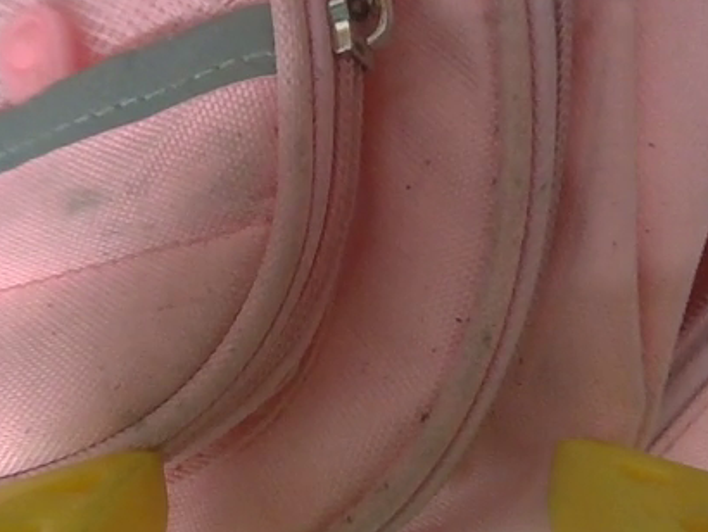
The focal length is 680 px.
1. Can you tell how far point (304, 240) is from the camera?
8.9 centimetres
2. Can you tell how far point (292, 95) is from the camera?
8.2 centimetres
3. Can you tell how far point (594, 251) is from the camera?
9.4 centimetres
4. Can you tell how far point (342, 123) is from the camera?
8.7 centimetres
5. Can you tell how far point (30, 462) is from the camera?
9.7 centimetres
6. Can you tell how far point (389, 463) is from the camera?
9.3 centimetres
